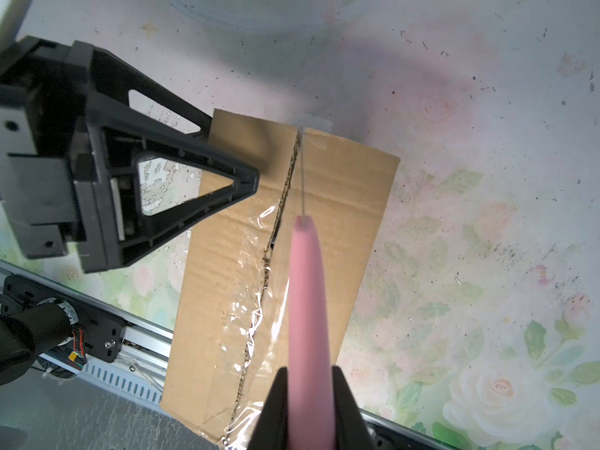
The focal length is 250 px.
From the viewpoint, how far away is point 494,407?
0.34 m

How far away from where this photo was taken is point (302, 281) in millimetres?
74

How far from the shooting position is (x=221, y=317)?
0.19 metres

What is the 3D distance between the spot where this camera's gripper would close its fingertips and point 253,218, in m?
0.11

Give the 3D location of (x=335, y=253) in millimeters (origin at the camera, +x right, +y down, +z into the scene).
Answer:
(25, 19, 177)

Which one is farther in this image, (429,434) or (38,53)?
(429,434)

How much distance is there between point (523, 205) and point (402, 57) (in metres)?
0.23

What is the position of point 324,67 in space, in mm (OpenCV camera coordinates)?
(32, -186, 329)

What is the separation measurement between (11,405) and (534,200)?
2.848 feet

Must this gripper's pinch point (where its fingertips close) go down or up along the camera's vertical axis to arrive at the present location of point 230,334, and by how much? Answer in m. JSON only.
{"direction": "down", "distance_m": 0.024}

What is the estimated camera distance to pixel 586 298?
0.32 metres

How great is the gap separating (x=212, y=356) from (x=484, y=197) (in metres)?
0.35

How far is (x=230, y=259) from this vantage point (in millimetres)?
186

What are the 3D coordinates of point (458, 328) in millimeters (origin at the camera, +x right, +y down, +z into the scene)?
(219, 134, 340)

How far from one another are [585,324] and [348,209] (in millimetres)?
400

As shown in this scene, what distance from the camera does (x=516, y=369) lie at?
33.7 centimetres

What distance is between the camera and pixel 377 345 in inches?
13.97

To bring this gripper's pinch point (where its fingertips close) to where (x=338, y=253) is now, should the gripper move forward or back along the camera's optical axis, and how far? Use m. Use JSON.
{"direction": "forward", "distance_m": 0.085}

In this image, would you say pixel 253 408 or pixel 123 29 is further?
pixel 123 29

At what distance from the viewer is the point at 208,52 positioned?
1.125ft

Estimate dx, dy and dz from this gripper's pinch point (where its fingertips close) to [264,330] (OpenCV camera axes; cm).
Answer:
(-2.7, 2.0, 9.5)

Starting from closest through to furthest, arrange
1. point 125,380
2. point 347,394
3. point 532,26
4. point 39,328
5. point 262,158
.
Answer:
point 347,394 < point 262,158 < point 532,26 < point 39,328 < point 125,380

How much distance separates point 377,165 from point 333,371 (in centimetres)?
12.9

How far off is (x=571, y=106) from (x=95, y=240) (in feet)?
1.57

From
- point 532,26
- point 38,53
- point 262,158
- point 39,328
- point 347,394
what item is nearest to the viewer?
point 347,394

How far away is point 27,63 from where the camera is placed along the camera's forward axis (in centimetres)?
11.2

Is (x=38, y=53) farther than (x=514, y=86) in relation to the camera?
No
